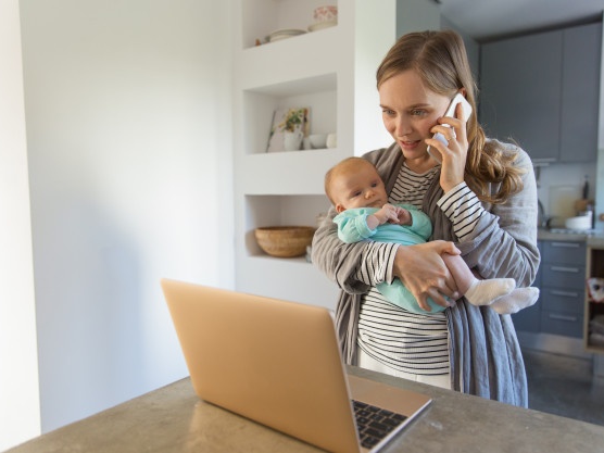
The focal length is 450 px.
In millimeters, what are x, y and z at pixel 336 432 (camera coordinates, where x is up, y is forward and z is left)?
(-267, 589, -44)

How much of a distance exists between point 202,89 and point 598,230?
3.06m

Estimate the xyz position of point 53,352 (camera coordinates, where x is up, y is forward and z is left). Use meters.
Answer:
(-0.47, 1.69, 0.93)

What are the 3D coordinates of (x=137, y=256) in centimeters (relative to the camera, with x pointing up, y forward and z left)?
(-13, 201, 73)

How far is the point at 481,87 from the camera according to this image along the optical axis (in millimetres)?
4010

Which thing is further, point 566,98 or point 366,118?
point 566,98

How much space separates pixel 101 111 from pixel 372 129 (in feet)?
4.01

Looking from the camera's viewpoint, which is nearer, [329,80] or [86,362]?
[86,362]

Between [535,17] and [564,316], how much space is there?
230cm

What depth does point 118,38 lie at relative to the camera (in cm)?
189

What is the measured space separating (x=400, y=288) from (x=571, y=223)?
3.12 m

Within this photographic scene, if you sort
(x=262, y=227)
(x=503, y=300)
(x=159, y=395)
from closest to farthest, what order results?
(x=159, y=395)
(x=503, y=300)
(x=262, y=227)

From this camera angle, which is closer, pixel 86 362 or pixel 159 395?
pixel 159 395

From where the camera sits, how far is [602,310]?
3234 mm

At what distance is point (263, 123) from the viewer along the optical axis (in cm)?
263

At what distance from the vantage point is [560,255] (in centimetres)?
334

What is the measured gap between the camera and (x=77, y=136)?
1.75 m

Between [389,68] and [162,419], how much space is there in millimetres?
860

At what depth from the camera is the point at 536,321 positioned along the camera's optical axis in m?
3.52

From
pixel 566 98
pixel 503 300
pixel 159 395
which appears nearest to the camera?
pixel 159 395

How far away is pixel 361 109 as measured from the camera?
2.14 metres

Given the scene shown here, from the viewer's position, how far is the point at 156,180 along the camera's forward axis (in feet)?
6.85

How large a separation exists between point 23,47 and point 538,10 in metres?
3.42
